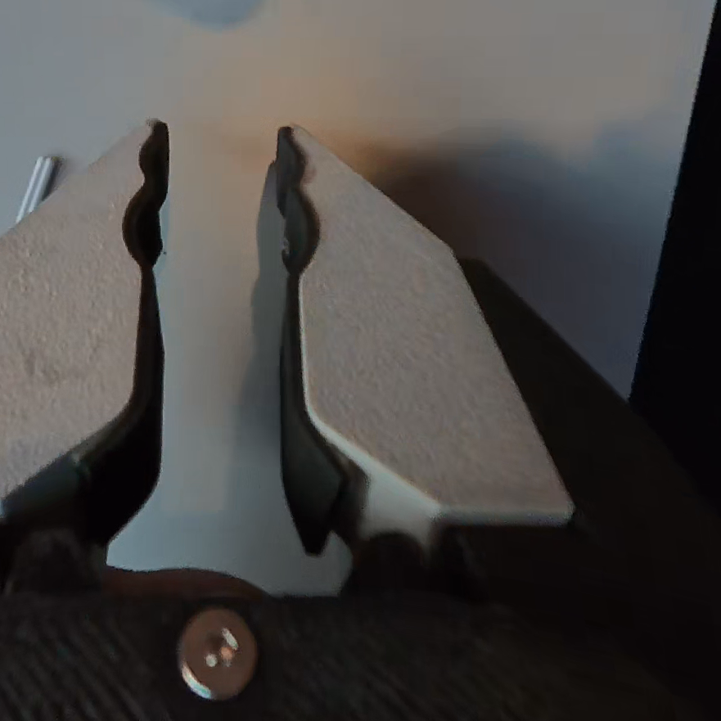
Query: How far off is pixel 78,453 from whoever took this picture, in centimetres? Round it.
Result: 7 centimeters
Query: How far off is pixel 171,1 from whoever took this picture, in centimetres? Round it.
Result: 15 centimeters
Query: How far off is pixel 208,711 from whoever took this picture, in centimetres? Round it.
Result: 5 centimeters
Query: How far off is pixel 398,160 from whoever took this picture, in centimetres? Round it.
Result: 16 centimeters
